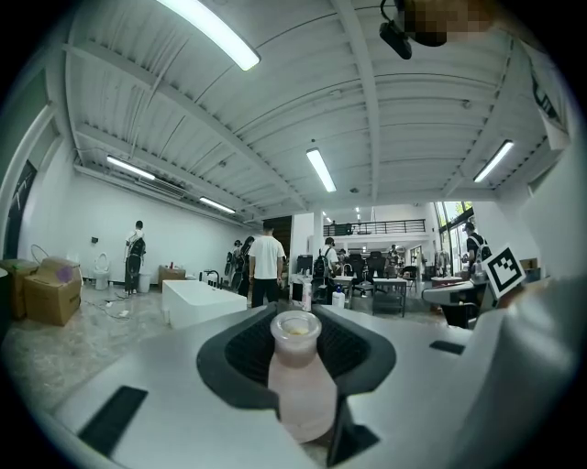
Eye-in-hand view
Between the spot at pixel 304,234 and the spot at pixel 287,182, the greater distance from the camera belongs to the spot at pixel 304,234.
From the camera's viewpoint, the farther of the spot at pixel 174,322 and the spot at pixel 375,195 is the spot at pixel 375,195.
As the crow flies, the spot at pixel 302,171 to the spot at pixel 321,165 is 0.81 metres.
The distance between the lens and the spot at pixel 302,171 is 2.80 metres.
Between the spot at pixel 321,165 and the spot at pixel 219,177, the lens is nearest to the spot at pixel 321,165.
